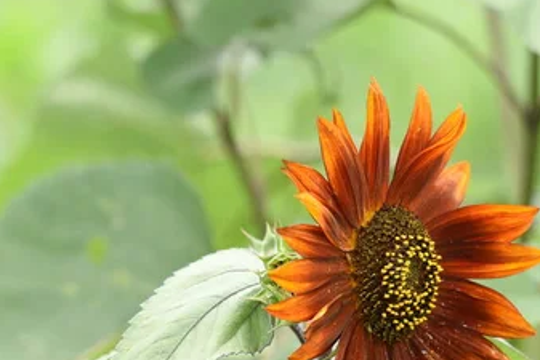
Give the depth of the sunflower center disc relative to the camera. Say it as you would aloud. Fifty-one centimetres
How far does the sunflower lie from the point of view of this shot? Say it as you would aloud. Fifty-one centimetres
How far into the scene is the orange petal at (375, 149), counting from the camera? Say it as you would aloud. Fifty centimetres
